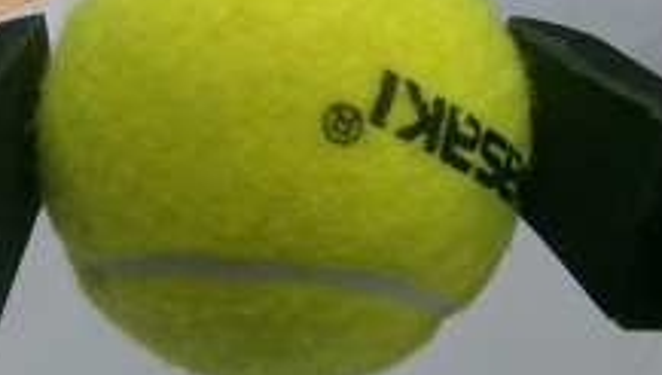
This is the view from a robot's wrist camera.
the spot at pixel (388, 336) depth from viewpoint: 3.6 inches
the spot at pixel (352, 35) camera depth: 3.1 inches
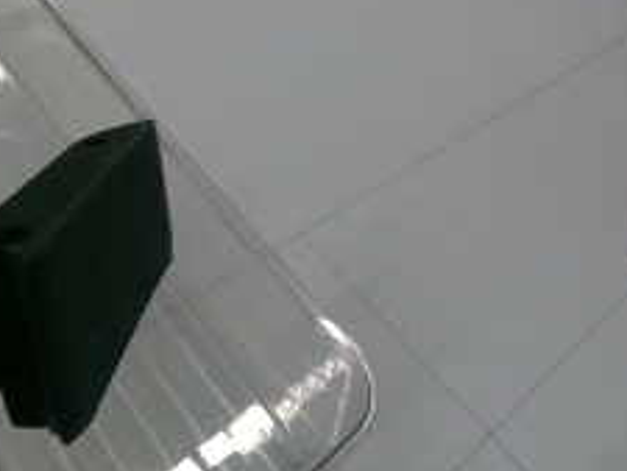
the spot at pixel (235, 57) depth from viewpoint: 10.8 inches
the spot at pixel (405, 316) camera depth: 7.9 inches
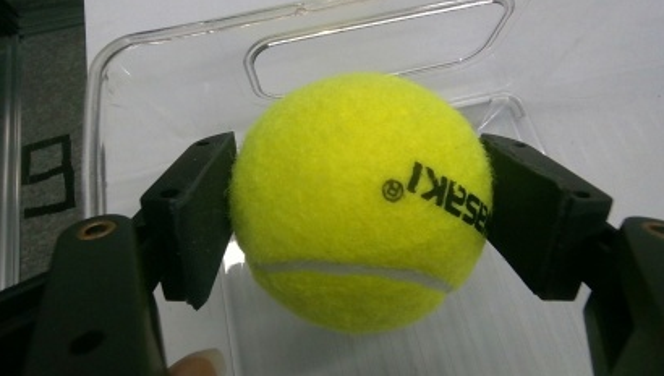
the spot at pixel (561, 346) depth from viewpoint: 5.4 inches
the spot at pixel (603, 156) camera depth: 6.3 inches
